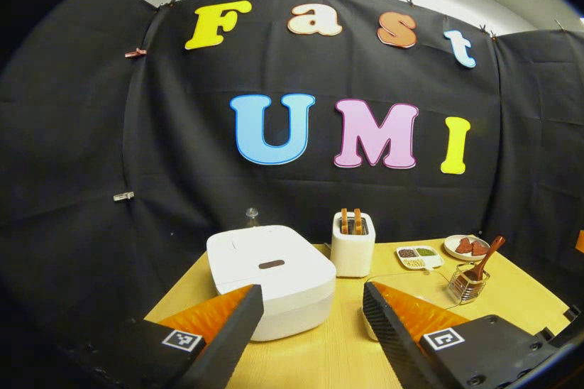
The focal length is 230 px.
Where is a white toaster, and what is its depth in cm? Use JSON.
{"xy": [353, 245], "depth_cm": 58.9}
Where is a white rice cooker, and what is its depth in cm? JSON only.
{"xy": [272, 280], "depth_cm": 35.6}
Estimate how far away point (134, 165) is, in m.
0.749
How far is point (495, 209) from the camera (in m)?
0.761
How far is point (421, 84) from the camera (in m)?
0.767
